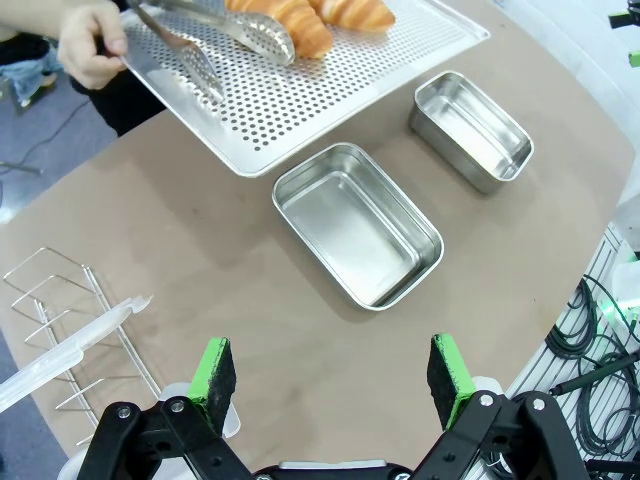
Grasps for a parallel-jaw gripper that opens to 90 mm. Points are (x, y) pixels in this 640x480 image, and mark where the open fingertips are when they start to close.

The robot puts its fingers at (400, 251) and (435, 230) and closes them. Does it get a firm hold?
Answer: No

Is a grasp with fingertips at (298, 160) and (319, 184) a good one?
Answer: Yes

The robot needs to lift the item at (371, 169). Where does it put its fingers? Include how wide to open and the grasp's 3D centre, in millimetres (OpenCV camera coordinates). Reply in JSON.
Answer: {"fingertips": [[299, 277], [336, 257]], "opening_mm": 48, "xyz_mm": [-2, 29, 402]}

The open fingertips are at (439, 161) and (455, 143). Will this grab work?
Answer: Yes

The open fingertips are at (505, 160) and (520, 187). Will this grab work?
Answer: Yes

